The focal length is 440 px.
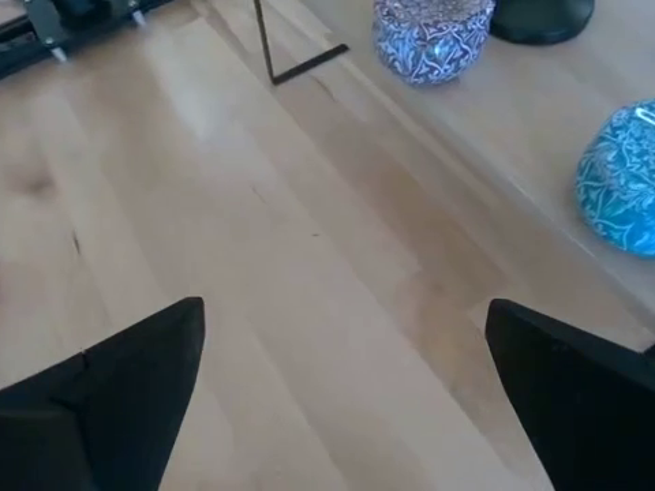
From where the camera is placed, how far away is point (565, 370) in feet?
0.267

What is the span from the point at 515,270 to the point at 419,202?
9.7 centimetres

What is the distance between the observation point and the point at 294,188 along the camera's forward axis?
41.0cm

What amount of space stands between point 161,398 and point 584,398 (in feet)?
0.246

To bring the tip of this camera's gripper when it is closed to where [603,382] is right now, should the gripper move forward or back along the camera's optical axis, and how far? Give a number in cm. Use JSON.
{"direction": "back", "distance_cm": 3.7}

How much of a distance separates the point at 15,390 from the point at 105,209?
39.4cm

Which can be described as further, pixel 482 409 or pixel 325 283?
pixel 325 283

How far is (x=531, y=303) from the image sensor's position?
345 millimetres

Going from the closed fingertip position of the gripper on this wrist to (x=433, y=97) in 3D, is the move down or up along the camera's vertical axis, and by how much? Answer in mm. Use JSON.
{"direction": "up", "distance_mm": 102}

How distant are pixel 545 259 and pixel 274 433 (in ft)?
0.815

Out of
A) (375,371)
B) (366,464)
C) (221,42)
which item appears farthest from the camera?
(221,42)

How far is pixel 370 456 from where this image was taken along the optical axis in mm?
300

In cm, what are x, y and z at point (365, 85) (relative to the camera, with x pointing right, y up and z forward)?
(3.9, 16.9, 46.8)

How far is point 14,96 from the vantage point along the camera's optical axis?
50.1cm

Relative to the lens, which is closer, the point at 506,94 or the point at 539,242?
the point at 506,94

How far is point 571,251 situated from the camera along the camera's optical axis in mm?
209

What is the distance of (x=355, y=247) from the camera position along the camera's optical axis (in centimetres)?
37.7

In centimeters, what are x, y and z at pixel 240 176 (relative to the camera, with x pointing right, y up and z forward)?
(-8.3, 6.6, 42.1)

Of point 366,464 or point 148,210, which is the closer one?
point 366,464

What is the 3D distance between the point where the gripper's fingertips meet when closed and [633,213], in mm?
132

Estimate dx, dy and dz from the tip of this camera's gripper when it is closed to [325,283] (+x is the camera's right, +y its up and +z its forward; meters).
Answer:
(-0.008, -0.012, 0.253)

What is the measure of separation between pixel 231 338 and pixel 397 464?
0.150 metres

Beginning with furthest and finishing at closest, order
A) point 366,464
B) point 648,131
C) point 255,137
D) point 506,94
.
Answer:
point 255,137
point 366,464
point 506,94
point 648,131

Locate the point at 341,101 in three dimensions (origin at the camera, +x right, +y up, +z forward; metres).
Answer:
(0.014, 0.149, 0.459)

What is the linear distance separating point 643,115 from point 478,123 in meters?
0.075

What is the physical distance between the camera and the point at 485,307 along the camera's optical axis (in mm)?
346

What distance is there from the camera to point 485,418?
308 mm
